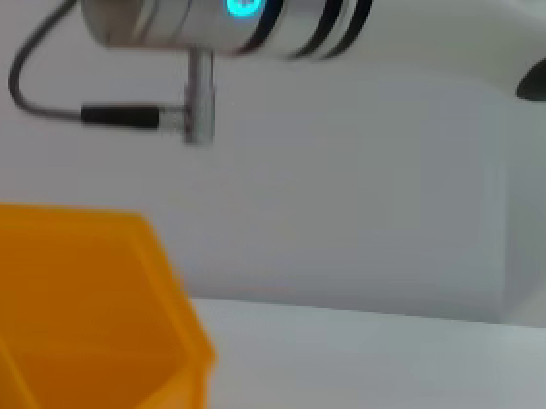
Please determine whether the surface at (401, 206) is closer to the camera than the surface at (533, 313).
Answer:
yes
How far does the camera sit from the surface at (426, 297)? Roughly is fine.
Answer:
The photo places the surface at (426, 297) at a depth of 81 cm.
Depth estimate for the surface at (492, 187), please. Roughly is fine.
Answer:
By my estimate, the surface at (492, 187) is 79 cm from the camera.
What is the true 3D distance from the surface at (533, 313) to the surface at (465, 266)? Roughly is fine.
Answer:
The real-world distance between the surface at (533, 313) and the surface at (465, 266) is approximately 158 cm.
If you measured straight from the surface at (426, 297) to the surface at (233, 194) with a ruler, what would you get? Roughly is fine.
Answer:
The distance separating the surface at (426, 297) and the surface at (233, 194) is roughly 15 cm.
